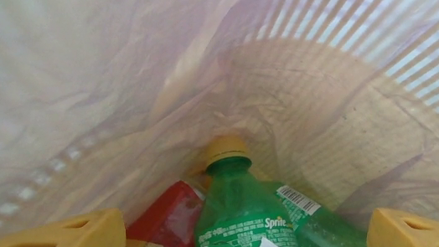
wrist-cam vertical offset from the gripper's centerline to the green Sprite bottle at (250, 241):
0.073 m down
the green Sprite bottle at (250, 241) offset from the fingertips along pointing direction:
0.057 m
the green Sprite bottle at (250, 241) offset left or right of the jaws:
0.002 m to the right
